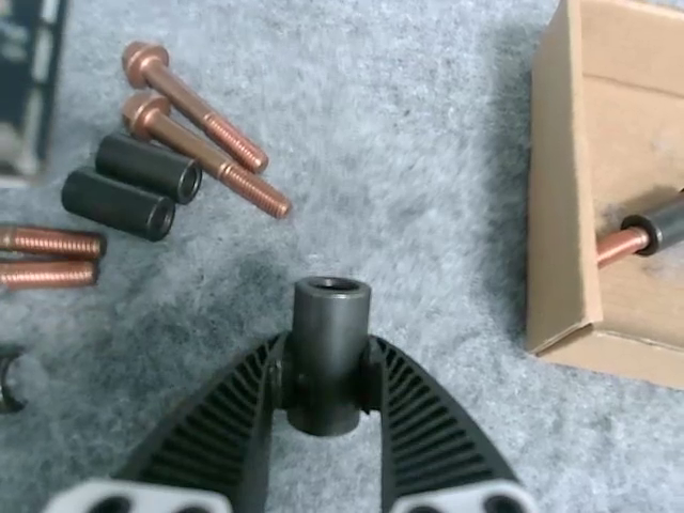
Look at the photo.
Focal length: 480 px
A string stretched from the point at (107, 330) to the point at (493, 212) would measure 148mm.
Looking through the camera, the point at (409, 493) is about 78mm away.
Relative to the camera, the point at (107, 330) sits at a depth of 157mm.
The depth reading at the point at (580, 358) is 162mm.
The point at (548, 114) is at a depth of 197mm.
